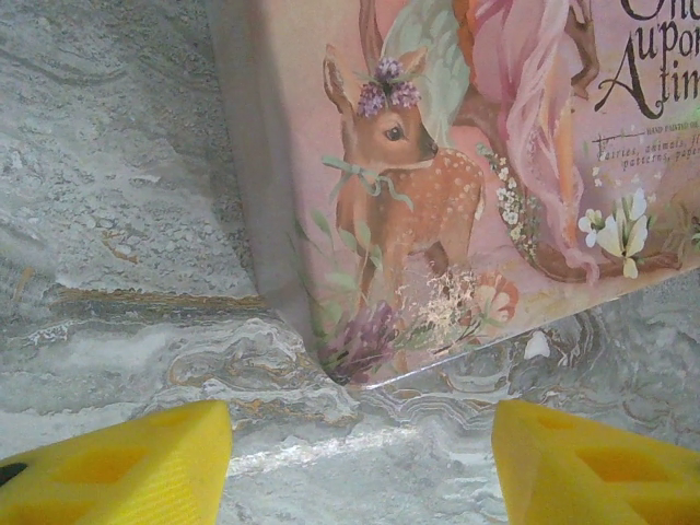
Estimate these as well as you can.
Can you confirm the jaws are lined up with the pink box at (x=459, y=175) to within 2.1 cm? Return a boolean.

false

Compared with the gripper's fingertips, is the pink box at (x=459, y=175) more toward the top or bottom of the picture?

top

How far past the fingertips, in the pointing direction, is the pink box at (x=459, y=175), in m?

0.052 m

